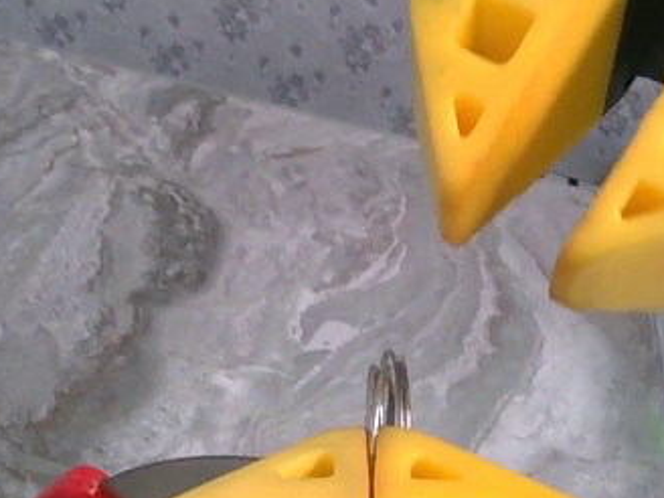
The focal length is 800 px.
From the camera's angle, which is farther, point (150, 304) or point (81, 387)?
point (150, 304)

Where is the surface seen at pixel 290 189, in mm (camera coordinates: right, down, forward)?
(-30, -43, 572)

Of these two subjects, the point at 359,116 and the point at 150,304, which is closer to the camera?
the point at 150,304

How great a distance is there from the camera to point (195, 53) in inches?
28.97

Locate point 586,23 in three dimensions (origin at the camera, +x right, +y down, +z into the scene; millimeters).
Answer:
(39, -35, 119)

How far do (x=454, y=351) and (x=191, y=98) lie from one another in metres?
0.311

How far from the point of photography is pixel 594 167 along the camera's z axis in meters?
0.682

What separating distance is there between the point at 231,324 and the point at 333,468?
38.9 cm

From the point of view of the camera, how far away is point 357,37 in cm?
69.0

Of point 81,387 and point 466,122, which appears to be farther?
point 81,387

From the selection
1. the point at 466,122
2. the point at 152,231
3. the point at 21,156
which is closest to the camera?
the point at 466,122

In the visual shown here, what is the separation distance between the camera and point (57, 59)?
656 millimetres

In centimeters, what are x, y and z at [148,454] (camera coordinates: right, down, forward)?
(-8.8, 9.9, 39.6)

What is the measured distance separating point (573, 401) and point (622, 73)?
1.104ft

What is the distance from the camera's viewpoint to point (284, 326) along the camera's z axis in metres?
0.473

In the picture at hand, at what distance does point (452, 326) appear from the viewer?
1.615 ft

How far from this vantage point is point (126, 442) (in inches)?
15.69

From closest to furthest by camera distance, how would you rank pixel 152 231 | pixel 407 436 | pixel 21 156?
1. pixel 407 436
2. pixel 152 231
3. pixel 21 156

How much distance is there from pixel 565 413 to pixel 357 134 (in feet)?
0.936

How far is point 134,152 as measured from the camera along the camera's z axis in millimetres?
577

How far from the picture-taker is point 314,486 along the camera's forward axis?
0.078 metres

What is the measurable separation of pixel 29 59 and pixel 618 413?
520mm

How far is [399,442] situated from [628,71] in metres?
0.111
